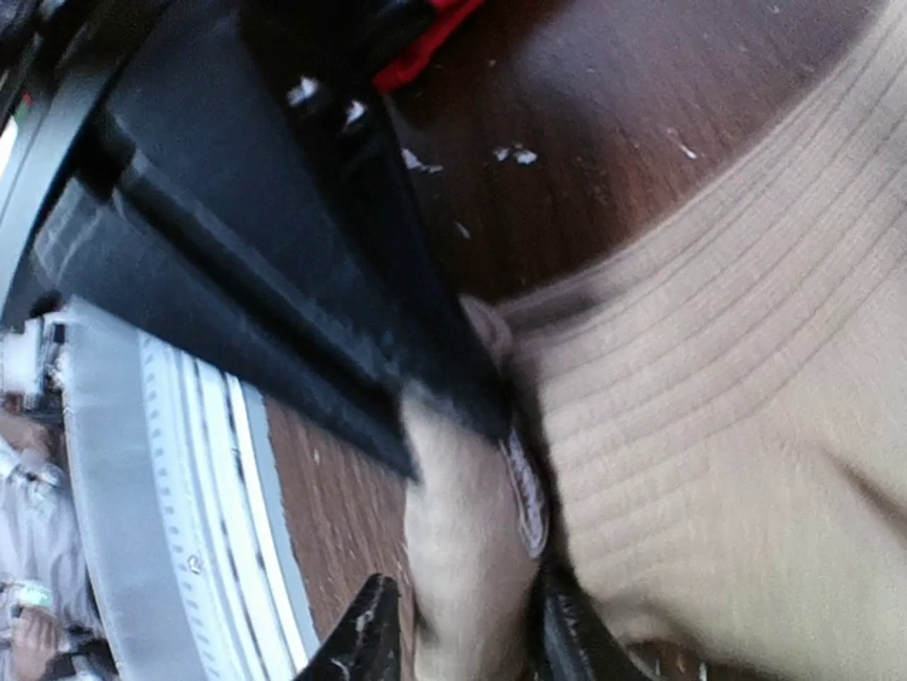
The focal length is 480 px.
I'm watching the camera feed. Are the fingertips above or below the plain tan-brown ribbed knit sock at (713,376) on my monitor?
Below
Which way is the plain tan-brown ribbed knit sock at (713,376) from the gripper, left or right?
Right
